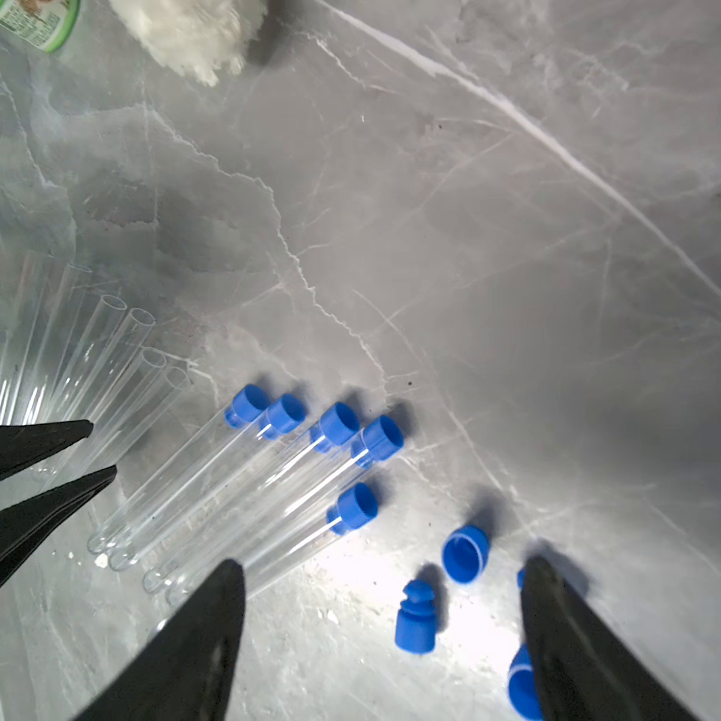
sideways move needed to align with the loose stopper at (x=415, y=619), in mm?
Right: 16 mm.
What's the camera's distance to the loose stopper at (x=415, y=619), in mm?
About 152 mm.
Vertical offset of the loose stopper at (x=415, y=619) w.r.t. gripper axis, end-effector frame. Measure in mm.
Down: 64 mm.
